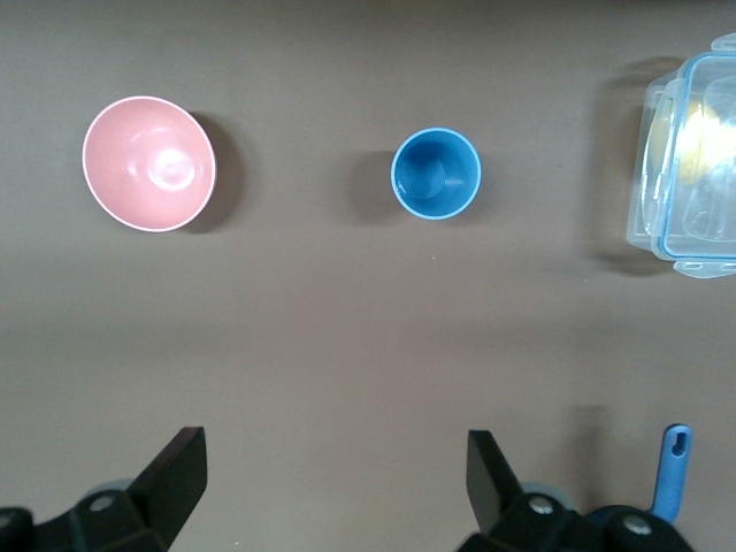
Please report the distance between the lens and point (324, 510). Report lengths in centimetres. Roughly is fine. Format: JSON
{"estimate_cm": 60}

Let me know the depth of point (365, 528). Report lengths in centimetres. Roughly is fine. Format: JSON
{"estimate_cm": 61}

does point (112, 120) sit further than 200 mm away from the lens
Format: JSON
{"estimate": true}

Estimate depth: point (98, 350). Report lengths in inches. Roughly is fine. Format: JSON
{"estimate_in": 22}

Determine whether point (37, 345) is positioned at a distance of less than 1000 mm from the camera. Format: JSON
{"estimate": true}

